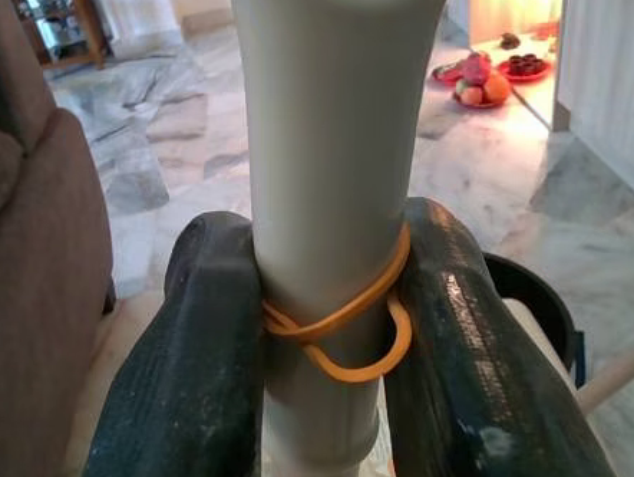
Estimate depth: the point at 588,267.
Answer:
Approximately 117.0 centimeters
The point at 578,29 is further than the point at 319,391 by how much?
Answer:
Approximately 127.3 centimeters
How much further from the lens than the point at 72,201 is the point at 601,144?
Answer:
Approximately 41.0 centimeters
Does the point at 621,13 lie farther from the camera than the point at 273,145? Reply YES or NO.
Answer:
YES
how far the point at 621,13 from the point at 578,29
Answer:
Approximately 18.1 centimeters
How far are the point at 273,145 and the point at 72,201 from each other?
Answer:
Approximately 98.7 centimeters
